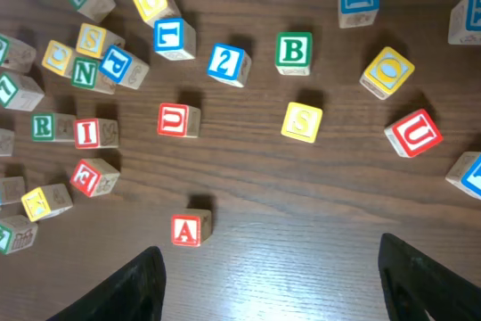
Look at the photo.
Suppose the robot is aiming for the blue-faced cube at pixel (480, 175) but is positioned above the animal-picture cube at pixel (175, 34) by mistake. To fix this, should it move right or left?
A) right B) left
A)

Judging by the camera image, is 'the gripper is not to the right of the blue-faced cube at pixel (480, 175)' false or true?
A) true B) false
A)

Sweeping a vertical line from the image's left edge toward its right, would it reach the yellow cube at pixel (304, 116) before the animal-picture cube at pixel (175, 34)?
A) no B) yes
A)

